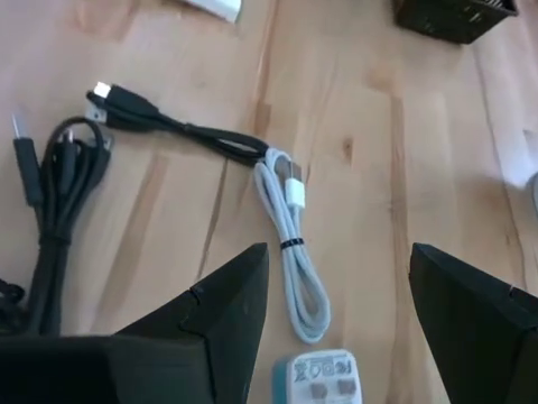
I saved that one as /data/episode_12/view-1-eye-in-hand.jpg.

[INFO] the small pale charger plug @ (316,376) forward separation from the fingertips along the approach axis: 30 mm
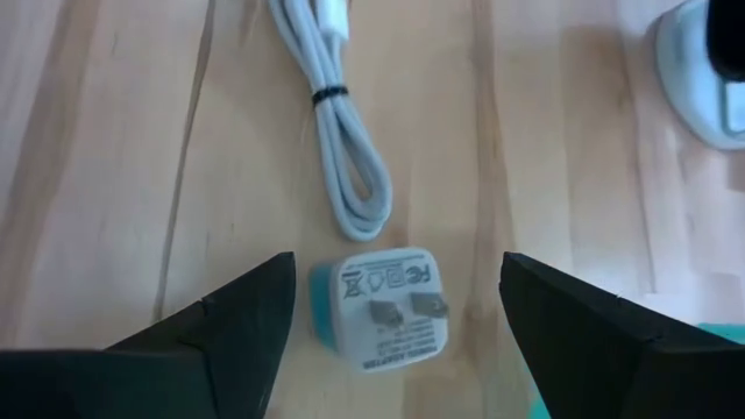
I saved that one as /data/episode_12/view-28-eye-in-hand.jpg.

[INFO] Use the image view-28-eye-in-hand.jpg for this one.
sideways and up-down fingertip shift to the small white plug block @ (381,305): 8 mm left, then 8 mm down
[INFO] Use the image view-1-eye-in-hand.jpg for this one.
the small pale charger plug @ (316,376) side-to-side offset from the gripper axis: 9 mm left
